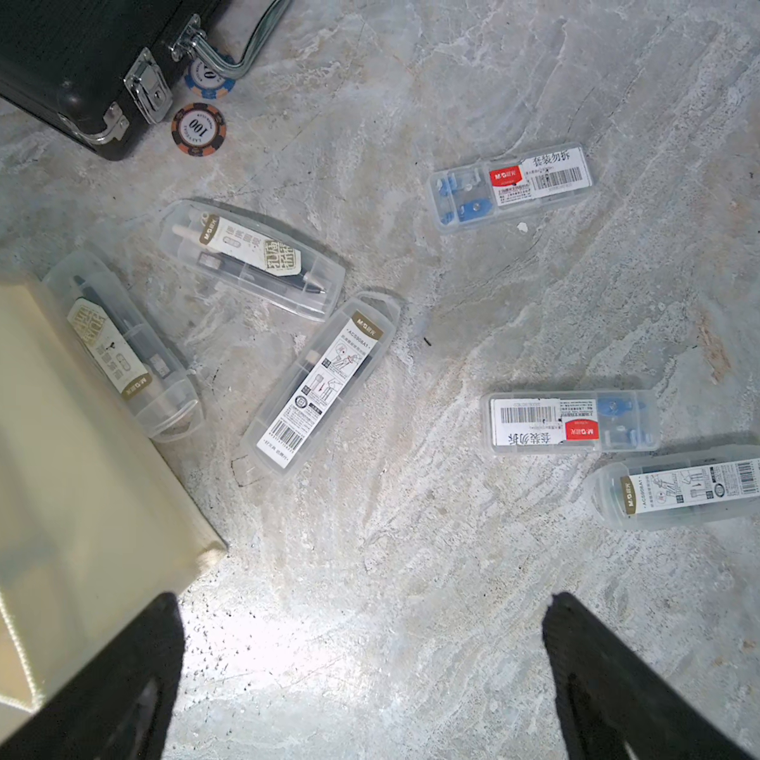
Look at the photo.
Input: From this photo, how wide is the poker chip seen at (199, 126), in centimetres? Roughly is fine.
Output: Approximately 4 centimetres.
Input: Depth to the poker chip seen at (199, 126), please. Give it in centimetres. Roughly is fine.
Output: About 33 centimetres from the camera.
